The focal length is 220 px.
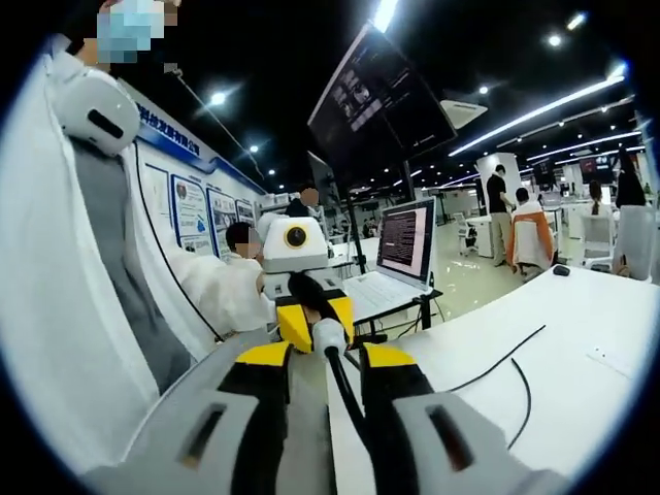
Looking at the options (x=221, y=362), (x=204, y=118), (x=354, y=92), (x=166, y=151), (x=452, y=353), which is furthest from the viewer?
(x=204, y=118)

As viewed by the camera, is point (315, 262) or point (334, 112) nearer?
point (315, 262)

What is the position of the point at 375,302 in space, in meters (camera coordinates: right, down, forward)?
(0.119, 0.143, 0.549)

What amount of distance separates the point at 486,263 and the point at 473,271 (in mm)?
492

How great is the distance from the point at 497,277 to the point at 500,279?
0.129 metres

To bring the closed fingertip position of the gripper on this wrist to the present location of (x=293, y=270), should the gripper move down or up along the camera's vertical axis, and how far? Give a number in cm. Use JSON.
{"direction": "up", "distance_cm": 3.5}

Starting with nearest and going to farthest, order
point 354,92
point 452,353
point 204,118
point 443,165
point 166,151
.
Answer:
point 452,353 < point 354,92 < point 166,151 < point 204,118 < point 443,165

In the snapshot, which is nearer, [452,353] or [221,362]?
[221,362]

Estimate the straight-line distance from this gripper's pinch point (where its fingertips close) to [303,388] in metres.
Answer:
0.334

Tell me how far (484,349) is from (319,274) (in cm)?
47.9

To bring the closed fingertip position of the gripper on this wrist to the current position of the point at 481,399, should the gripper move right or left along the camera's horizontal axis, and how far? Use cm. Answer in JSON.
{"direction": "right", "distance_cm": 27.9}

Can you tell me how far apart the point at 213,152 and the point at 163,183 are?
137.9cm

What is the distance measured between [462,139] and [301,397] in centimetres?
554.3

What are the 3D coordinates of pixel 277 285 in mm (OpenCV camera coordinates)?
(-56, 39, 224)

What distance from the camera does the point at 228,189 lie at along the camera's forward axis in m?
2.824

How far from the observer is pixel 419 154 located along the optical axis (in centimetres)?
48.6

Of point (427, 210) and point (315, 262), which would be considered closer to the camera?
point (315, 262)

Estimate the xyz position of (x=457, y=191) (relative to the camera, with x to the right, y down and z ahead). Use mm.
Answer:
(3499, -1573, 5118)

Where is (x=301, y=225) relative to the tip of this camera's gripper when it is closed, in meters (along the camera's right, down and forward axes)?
(-0.038, -0.088, 0.126)

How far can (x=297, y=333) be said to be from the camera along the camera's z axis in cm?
14.6

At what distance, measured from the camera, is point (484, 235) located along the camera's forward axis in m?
3.411

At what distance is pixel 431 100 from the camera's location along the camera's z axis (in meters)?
0.357

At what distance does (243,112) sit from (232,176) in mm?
1117

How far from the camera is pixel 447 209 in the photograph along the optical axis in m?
5.252

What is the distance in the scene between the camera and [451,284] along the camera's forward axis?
2.872 meters

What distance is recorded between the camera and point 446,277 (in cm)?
318.5

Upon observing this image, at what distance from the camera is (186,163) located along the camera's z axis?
1.772 metres
